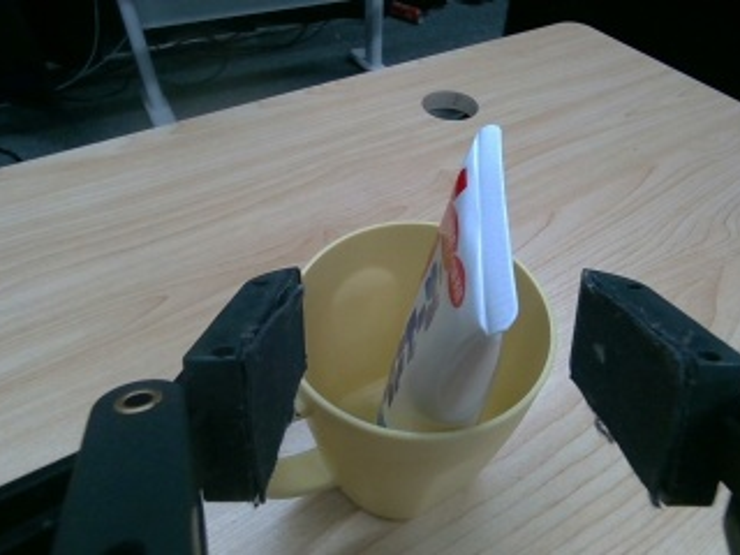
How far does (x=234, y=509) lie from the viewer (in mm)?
216

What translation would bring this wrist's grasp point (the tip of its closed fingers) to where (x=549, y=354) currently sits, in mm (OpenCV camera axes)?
(40, 16, 37)

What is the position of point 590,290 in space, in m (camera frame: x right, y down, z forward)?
(0.041, 0.002, 0.091)

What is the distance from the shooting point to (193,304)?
0.945 feet

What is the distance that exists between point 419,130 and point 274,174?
0.413ft

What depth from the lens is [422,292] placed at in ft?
0.471

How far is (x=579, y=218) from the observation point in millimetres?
341

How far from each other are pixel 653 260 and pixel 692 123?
19.5cm

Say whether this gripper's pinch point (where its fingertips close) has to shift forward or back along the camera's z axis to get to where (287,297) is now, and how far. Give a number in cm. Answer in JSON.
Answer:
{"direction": "back", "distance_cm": 2.2}

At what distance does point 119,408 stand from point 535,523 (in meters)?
0.201

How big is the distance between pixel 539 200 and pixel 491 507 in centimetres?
21.9

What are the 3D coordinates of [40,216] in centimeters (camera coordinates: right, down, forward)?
(-21.3, -4.0, 33.2)

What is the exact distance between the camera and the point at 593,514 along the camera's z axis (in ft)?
0.705

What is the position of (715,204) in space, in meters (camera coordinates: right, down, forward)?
(0.254, -0.054, 0.356)

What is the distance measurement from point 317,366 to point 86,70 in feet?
6.115

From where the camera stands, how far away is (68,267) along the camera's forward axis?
30.4 cm

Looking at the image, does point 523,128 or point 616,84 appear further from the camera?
point 616,84

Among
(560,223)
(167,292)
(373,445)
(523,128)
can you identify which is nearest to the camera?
(373,445)

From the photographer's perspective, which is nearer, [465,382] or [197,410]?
[197,410]

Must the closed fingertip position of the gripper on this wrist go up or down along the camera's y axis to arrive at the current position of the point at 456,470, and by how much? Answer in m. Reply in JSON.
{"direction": "down", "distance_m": 0.054}

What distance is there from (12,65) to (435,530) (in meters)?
1.558

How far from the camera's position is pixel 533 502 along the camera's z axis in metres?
0.218

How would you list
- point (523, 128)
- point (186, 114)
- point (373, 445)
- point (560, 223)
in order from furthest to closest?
point (186, 114)
point (523, 128)
point (560, 223)
point (373, 445)

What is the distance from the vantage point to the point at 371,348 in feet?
0.736

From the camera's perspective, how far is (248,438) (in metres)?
0.074

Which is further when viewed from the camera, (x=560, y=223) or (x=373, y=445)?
(x=560, y=223)

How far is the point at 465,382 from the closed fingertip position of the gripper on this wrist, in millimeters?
19
